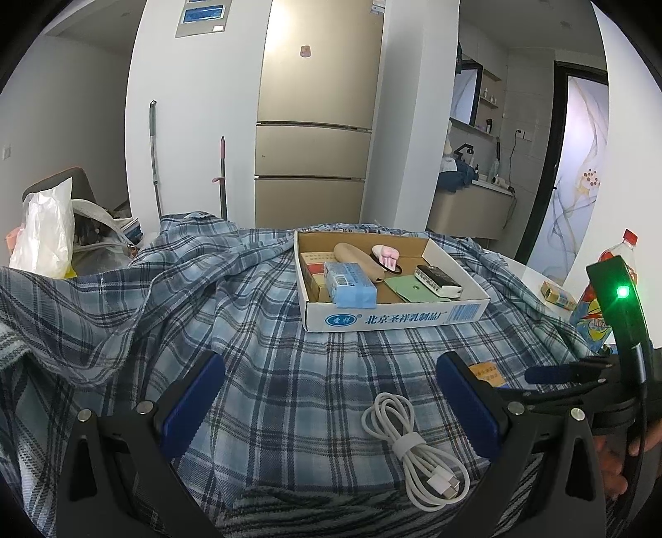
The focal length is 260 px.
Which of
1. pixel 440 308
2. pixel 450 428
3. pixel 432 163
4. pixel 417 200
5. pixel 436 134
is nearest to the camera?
pixel 450 428

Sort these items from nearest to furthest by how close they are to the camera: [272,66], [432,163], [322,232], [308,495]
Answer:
[308,495] < [322,232] < [272,66] < [432,163]

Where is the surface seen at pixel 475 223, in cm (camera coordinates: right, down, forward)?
(101.6, -39.5, 156.3)

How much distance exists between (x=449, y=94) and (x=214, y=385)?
1.61 meters

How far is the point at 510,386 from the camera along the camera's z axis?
0.21 meters

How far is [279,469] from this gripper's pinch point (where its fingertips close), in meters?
0.11

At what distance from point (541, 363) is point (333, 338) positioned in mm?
276

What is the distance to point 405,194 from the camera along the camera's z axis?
1358 millimetres

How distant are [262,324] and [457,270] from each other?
292 mm

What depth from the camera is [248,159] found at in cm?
141.0

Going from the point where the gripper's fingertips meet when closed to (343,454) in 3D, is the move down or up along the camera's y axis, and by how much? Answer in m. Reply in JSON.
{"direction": "down", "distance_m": 0.095}

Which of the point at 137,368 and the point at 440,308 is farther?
the point at 440,308

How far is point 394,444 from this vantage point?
0.15 m

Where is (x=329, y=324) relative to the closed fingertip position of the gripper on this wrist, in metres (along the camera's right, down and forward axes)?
(-0.002, 0.011, 0.126)

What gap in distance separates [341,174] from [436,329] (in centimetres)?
100.9

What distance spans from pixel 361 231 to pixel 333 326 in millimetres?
246

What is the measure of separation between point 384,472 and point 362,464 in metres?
0.02

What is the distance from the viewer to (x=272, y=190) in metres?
1.09

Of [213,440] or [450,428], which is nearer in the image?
[213,440]

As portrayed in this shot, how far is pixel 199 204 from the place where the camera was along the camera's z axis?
1.47 metres

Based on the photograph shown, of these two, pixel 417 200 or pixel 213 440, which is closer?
pixel 213 440

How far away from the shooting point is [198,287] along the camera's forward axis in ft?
0.88

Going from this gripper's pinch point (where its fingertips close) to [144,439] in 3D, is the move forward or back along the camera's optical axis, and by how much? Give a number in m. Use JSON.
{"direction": "back", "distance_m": 0.085}

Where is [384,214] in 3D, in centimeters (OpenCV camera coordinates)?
(33.4, -40.9, 155.4)

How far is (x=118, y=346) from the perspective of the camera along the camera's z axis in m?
0.15

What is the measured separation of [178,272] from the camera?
11.01 inches

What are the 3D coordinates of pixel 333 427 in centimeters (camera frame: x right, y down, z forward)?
(0.2, 11.7, 17.7)
